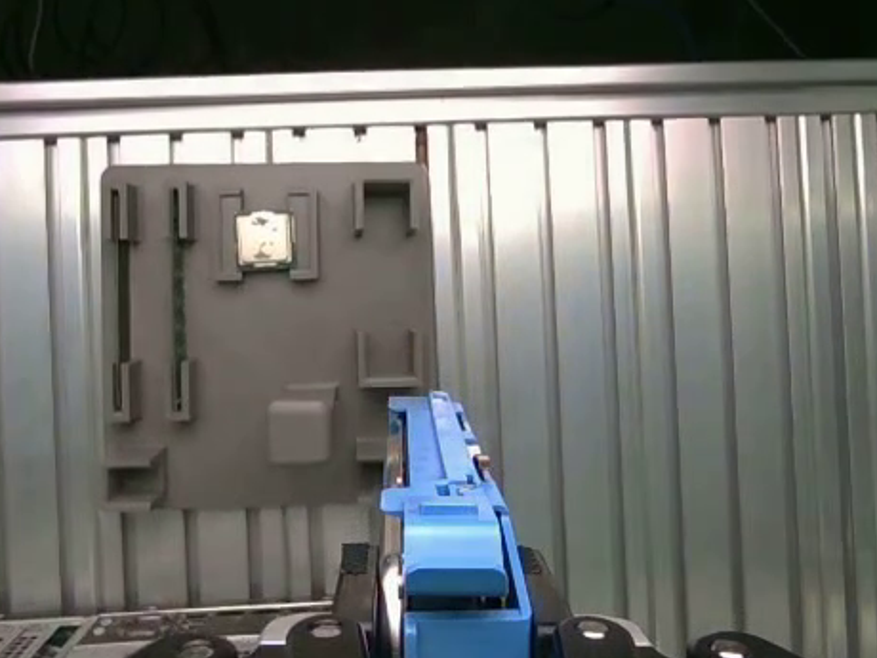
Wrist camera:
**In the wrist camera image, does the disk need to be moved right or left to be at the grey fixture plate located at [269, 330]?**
left

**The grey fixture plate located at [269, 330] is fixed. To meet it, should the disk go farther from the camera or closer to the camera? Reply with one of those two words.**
farther

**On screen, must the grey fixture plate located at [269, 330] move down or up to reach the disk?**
down

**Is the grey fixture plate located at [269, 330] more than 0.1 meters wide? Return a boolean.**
true

